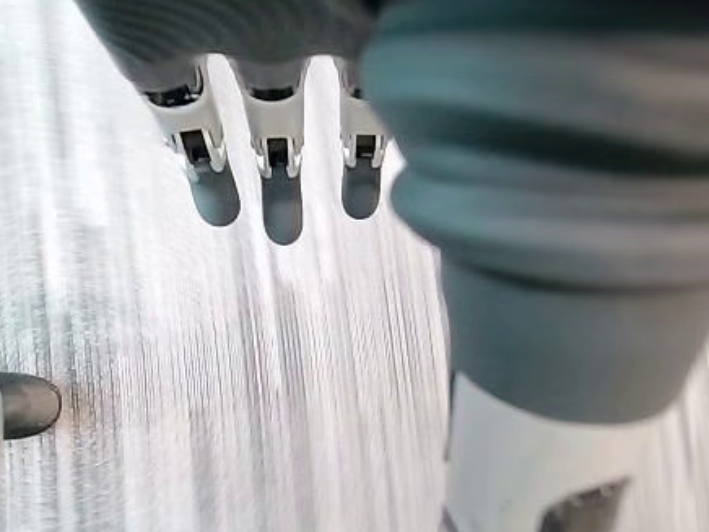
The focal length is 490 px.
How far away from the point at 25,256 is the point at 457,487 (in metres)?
0.561

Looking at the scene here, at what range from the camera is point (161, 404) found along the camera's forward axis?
53.2 centimetres

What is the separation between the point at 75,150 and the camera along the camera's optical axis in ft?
1.773

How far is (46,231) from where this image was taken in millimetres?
509

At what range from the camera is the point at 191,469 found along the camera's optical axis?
0.534 meters

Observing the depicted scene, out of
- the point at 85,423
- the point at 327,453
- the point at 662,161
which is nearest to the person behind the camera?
the point at 662,161

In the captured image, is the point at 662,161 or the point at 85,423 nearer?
the point at 662,161

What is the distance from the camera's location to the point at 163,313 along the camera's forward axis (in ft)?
1.815

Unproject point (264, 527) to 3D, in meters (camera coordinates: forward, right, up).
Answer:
(0.564, -0.109, -0.318)

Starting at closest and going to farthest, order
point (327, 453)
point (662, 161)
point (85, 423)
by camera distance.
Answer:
1. point (662, 161)
2. point (85, 423)
3. point (327, 453)

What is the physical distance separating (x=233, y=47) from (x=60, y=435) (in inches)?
21.16

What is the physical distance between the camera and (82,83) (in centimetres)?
55.8

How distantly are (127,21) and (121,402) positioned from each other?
532 mm

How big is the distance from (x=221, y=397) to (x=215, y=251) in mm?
180

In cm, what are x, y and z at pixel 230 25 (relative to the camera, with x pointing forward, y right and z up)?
(6.9, -1.7, 3.3)

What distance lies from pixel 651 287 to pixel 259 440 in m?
0.592

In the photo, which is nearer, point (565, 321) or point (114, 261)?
point (565, 321)

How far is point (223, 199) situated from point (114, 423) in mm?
431

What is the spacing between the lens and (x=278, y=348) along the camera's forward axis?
0.617m

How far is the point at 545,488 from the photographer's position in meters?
0.062

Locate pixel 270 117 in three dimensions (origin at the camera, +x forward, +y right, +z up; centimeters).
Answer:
(11.8, -2.0, 3.5)

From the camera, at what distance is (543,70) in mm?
46

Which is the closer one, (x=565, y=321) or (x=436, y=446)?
(x=565, y=321)
